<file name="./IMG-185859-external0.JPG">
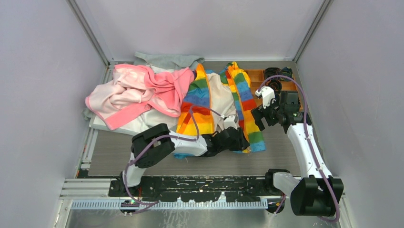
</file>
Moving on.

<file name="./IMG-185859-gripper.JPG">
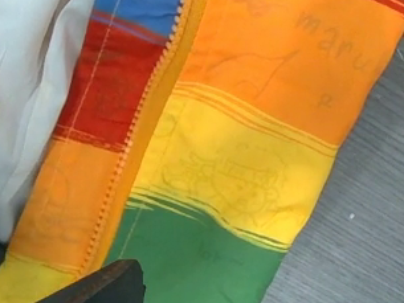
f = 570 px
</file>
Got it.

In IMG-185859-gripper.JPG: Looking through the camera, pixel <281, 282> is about 11 inches away.
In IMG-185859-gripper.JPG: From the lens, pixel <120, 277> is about 5 inches away.
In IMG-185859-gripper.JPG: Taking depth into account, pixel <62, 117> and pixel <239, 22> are 3 inches apart.
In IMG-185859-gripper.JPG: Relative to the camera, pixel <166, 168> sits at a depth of 10 inches.
